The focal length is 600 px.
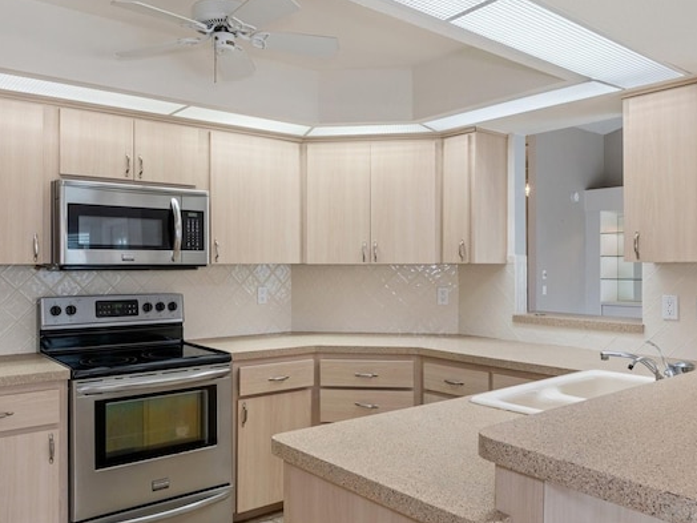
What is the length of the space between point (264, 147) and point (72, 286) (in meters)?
1.33

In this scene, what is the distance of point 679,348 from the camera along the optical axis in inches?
115

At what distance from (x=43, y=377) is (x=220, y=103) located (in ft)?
5.12

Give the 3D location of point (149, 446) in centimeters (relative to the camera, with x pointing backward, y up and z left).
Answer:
(-279, -86, 93)

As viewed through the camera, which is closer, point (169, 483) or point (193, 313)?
point (169, 483)

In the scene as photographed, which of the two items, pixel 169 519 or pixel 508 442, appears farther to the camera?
pixel 169 519

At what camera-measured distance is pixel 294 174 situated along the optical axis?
3740 mm

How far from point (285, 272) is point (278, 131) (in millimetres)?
960

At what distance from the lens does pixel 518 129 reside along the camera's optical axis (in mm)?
3685

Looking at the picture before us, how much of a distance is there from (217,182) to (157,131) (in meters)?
0.43

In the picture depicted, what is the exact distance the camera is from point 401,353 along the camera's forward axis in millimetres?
3377

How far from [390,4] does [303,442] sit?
4.37ft

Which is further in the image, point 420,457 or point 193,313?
point 193,313

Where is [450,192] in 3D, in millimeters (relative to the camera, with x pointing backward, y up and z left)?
(-3666, 417, -613)

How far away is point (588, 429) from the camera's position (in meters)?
1.05

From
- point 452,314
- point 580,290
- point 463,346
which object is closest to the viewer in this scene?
point 463,346

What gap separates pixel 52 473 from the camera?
8.38 feet

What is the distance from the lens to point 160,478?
2795 mm

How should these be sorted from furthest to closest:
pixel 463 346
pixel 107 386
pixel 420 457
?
1. pixel 463 346
2. pixel 107 386
3. pixel 420 457

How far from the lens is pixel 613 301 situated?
23.2 feet

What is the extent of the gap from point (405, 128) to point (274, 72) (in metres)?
0.82

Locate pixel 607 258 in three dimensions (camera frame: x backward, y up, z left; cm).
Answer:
(-717, 3, -304)

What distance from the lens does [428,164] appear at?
12.1 ft
